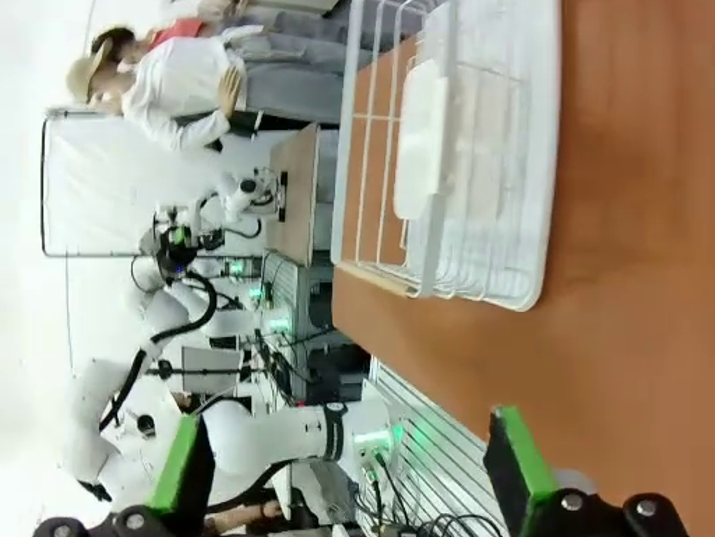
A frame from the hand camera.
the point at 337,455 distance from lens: 40.6 in
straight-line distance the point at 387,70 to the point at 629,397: 32.6 in
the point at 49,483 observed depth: 125.3 in
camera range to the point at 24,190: 123.3 in
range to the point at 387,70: 39.7 in
